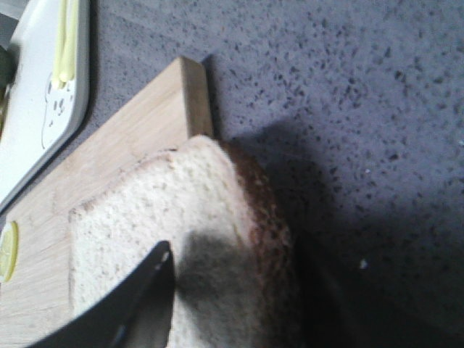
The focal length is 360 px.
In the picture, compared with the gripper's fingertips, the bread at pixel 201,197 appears higher.
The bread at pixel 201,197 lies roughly 1.0 inches from the fingertips.
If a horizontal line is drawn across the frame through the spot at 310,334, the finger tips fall above it.
